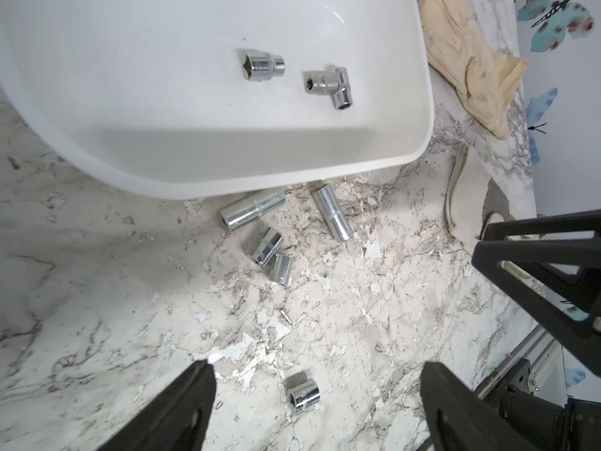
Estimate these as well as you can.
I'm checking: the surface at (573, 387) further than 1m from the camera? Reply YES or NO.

NO

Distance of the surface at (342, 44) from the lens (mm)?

Roughly 243mm from the viewpoint.

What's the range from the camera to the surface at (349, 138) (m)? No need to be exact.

Its depth is about 0.24m.

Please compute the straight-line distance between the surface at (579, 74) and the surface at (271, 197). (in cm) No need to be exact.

Just about 68cm.

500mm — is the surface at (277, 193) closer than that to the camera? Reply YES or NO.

YES

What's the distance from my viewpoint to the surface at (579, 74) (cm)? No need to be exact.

Its depth is about 46cm.

